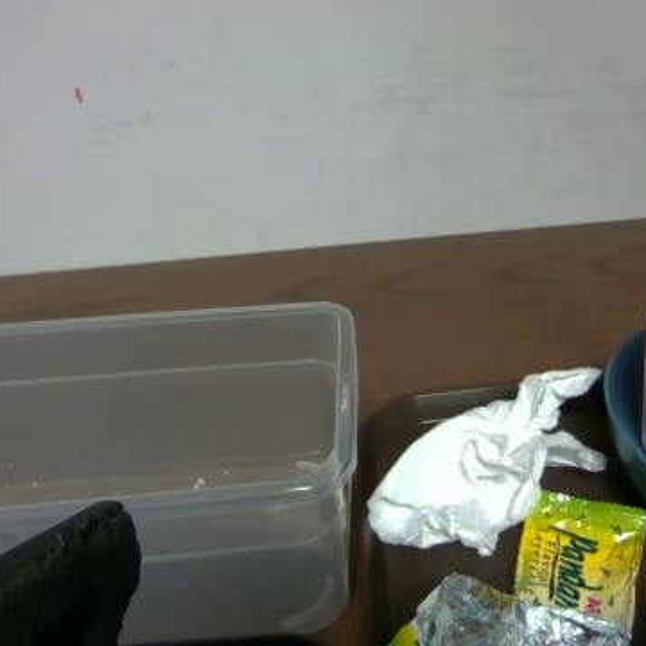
To grasp the foil, the jaws have to slide right.
To reach the yellow-green wrapper at (580, 544), the hand has to go right.
For the fingertips to be even with the yellow-green wrapper at (580, 544), the arm must advance 13.6 cm.
To be aimed dead at the yellow-green wrapper at (580, 544), I should move in my camera view down.
